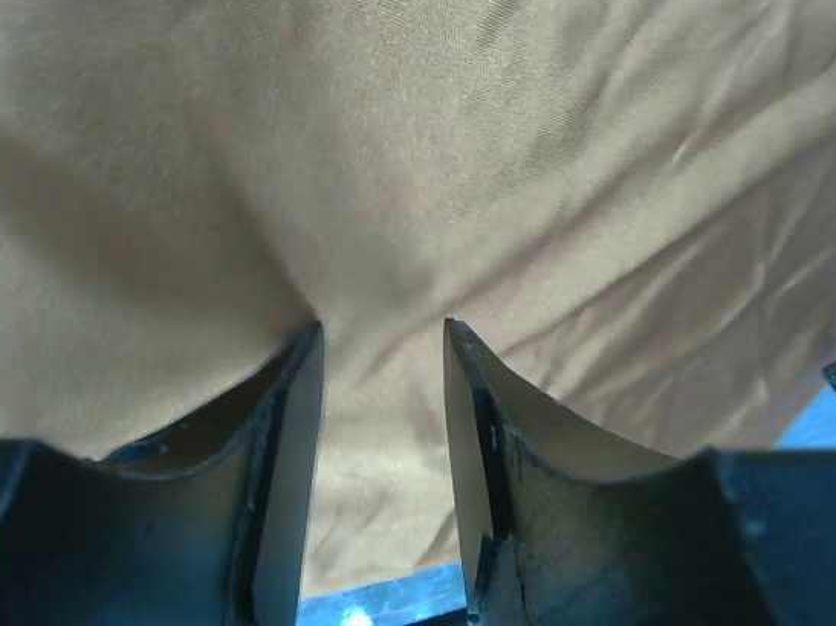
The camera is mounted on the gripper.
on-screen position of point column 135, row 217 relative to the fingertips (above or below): above
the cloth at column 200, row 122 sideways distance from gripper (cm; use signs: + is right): -3.2
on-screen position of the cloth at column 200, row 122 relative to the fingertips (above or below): above
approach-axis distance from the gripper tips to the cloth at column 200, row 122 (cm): 0.8
